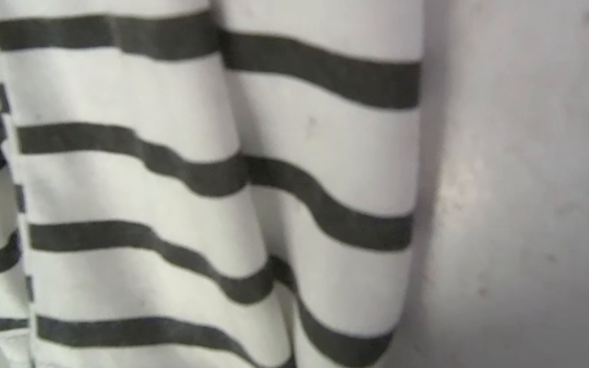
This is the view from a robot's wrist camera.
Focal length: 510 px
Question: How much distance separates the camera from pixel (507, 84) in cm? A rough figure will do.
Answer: 6

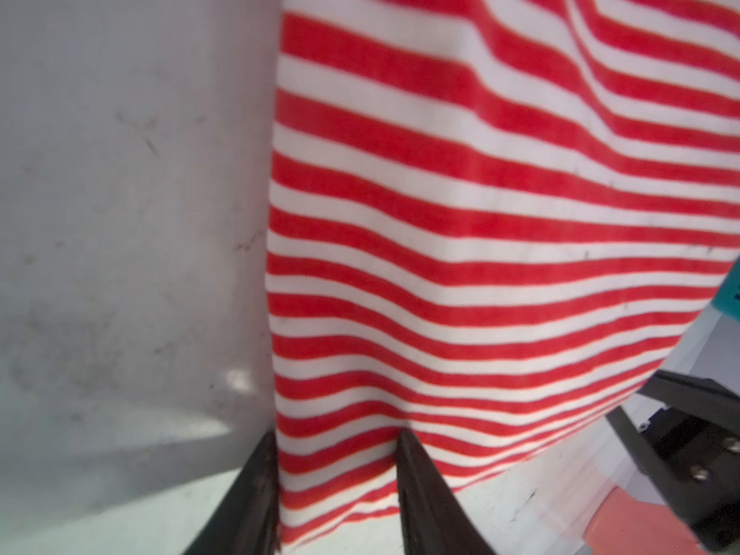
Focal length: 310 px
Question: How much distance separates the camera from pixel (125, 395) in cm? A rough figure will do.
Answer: 7

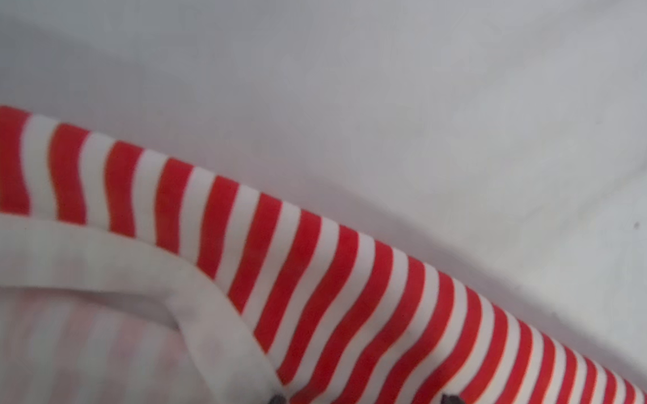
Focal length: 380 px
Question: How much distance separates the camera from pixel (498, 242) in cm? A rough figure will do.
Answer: 11

